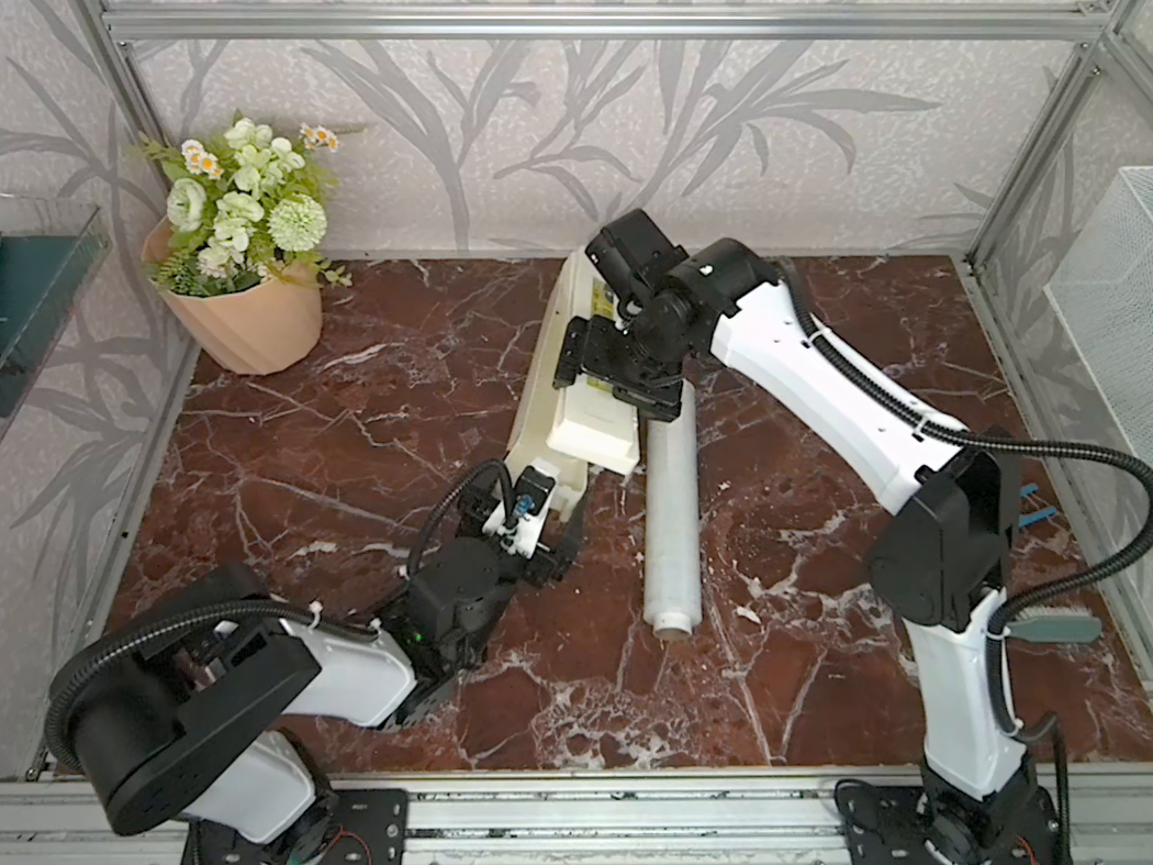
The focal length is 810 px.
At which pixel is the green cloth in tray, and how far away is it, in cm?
(21, 281), 77.1 cm
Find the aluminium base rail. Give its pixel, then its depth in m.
(23, 835), 0.763 m
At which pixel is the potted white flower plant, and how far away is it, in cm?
(234, 244), 88.1 cm
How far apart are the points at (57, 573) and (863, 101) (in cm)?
114.3
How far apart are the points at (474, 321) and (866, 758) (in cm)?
70.3
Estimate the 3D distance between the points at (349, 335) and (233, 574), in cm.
65.3
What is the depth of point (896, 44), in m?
1.020
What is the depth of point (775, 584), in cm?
91.1
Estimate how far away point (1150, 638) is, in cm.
91.3
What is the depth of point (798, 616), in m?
0.886
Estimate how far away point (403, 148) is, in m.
1.130
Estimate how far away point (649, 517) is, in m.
0.924
